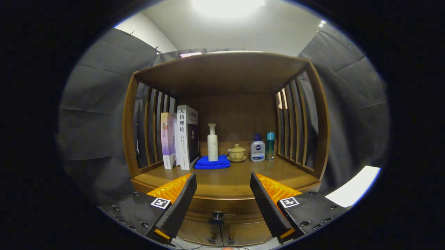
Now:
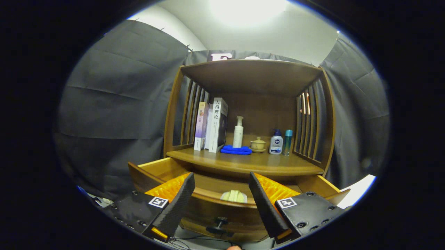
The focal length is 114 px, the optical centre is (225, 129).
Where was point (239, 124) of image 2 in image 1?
[212, 133]
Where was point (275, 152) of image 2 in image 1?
[257, 159]
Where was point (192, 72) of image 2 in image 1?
[149, 77]
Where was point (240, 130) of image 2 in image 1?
[214, 139]
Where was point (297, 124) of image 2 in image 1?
[278, 125]
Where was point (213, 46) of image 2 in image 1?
[184, 45]
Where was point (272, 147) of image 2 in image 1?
[253, 154]
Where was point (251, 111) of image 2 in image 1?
[225, 116]
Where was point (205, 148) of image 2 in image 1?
[178, 164]
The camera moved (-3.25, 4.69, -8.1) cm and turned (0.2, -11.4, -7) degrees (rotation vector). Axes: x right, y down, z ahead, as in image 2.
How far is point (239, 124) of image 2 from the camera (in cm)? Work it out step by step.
Match in image 1: (212, 133)
Lens distortion: small
Corrected for the turn = (212, 133) rotated by (-0.2, 11.4, 7) degrees = (234, 133)
Parallax in y = 133 - 124 = 9 px, too small to triangulate
Depth by eye: about 56.0 cm
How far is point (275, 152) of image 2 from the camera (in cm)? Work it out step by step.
Match in image 1: (257, 159)
Lens distortion: too large to triangulate
Depth by eye: about 50.3 cm
